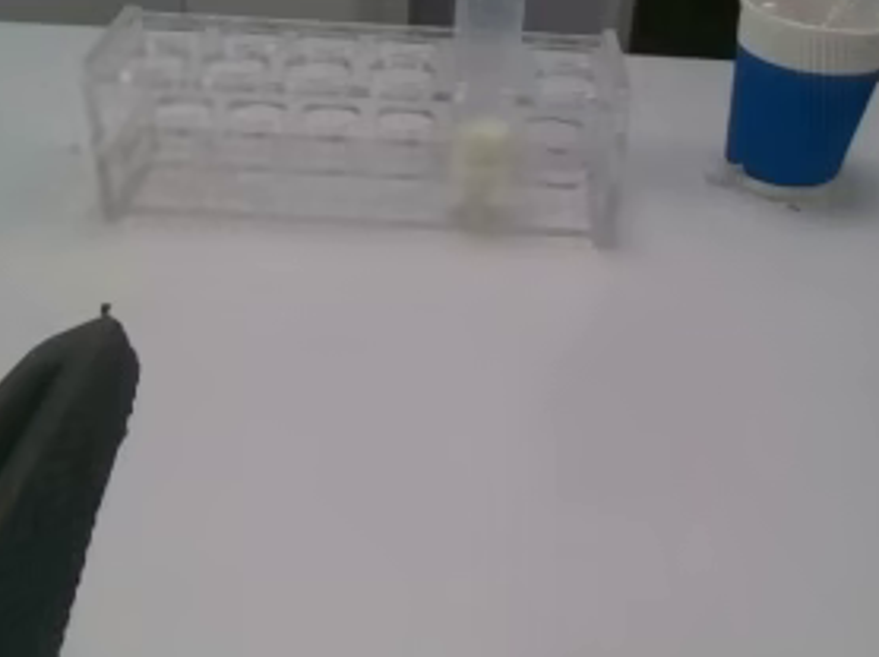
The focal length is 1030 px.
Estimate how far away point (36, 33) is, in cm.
64.8
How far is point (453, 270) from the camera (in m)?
0.45
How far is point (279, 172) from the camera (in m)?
0.47
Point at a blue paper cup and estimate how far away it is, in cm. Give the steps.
Pixel: (807, 64)
Edges: (736, 77), (871, 90)
Size in pixels = √((871 − 736)² + (90 − 77)²) = 136 px
True size ≈ 6.3 cm
Distance = focal length × true size / size in pixels = 1030 × 6.3 / 136 = 47.7 cm
